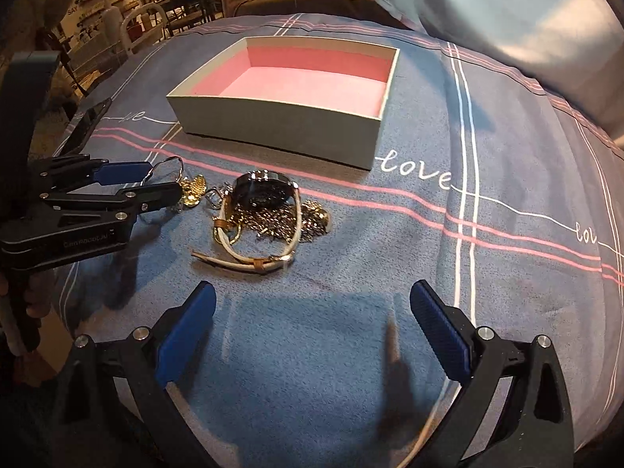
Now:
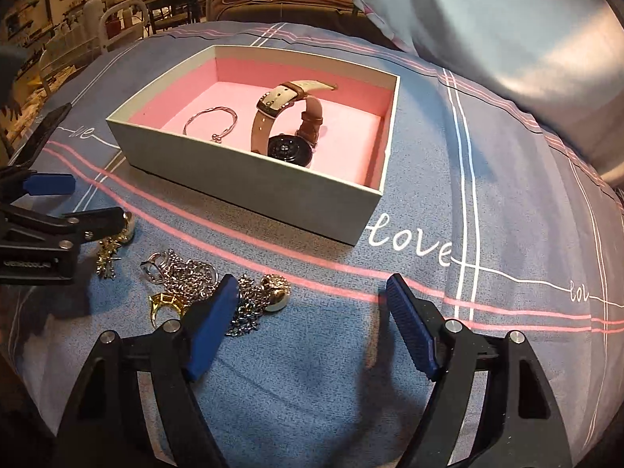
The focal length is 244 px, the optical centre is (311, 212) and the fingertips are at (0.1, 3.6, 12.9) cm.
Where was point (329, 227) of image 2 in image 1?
[349, 156]
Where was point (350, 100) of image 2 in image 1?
[360, 72]
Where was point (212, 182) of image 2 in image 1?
[258, 133]
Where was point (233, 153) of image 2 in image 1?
[275, 106]
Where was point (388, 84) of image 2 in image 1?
[390, 56]
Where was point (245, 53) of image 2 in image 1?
[271, 42]
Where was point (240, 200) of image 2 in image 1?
[280, 144]
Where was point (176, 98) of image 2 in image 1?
[218, 81]
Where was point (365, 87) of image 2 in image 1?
[372, 61]
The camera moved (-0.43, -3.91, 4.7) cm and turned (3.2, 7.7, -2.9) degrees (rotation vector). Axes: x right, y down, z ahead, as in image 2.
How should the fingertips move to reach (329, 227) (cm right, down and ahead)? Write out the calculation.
In image 1: (349, 156)
Lens distortion: small
Without the rotation = (349, 156) rotated by (-3.2, -7.7, 2.9) degrees = (318, 172)
Disparity in y = 172 − 227 = -55 px
Pixels from centre = 172 − 212 = -40 px
Depth = (focal length × move down − pixels from centre × move ahead) ÷ disparity = (244 × (-3.91) − (-40) × 4.7) ÷ (-55) = (-954.04 − (-188)) ÷ (-55) = -766.04 ÷ (-55) = 13.9 cm
Right of the camera = (x − centre x) × depth ÷ focal length = (329 − 311) × 13.9 ÷ 244 = 1.0 cm
Down from the camera = (y − centre y) × depth ÷ focal length = (227 − 212) × 13.9 ÷ 244 = 0.9 cm
Offset = (right, down, depth) − fingertips = (1.0, 0.9, 13.9) − (0.1, 3.6, 12.9) = (0.9, -2.7, 1.0) cm
Would closing now pinch that exact spot? no
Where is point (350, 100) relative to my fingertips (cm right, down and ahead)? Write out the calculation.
In image 1: (360, 72)
Lens distortion: too large to triangulate
Estimated depth ≈ 21.8 cm
Right of the camera ≈ 3.9 cm
Down from the camera ≈ -10.9 cm
Offset = (right, down, depth) − fingertips = (3.9, -10.9, 21.8) − (0.1, 3.6, 12.9) = (3.8, -14.5, 8.9) cm
Would closing now pinch that exact spot? no
